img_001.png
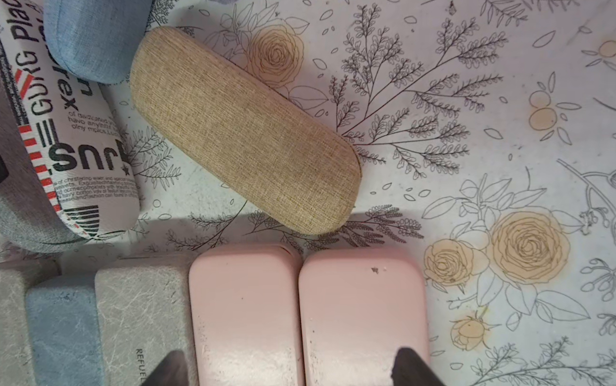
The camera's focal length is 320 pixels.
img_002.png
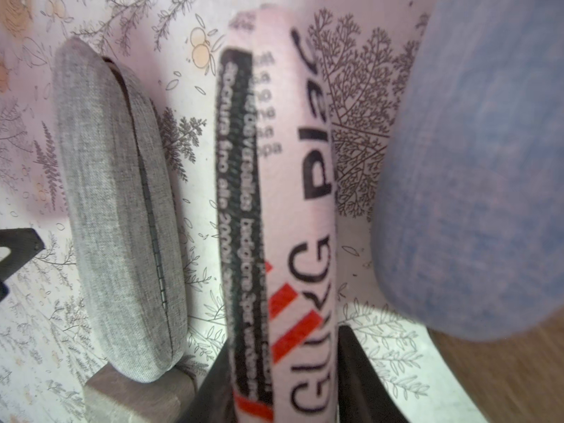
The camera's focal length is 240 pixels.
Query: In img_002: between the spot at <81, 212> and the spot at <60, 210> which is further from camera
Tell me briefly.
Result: The spot at <60, 210> is farther.
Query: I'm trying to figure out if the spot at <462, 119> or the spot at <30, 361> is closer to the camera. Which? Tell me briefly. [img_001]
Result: The spot at <462, 119>, I think.
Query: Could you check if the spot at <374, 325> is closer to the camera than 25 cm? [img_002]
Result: yep
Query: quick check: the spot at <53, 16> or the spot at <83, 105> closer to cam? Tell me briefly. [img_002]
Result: The spot at <83, 105> is closer to the camera.
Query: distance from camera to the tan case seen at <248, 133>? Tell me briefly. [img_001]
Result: It's 18.3 cm away.
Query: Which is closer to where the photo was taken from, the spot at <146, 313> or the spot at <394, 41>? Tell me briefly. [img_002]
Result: Should be the spot at <394, 41>.
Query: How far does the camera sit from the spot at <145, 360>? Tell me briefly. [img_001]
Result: Around 20.6 cm.
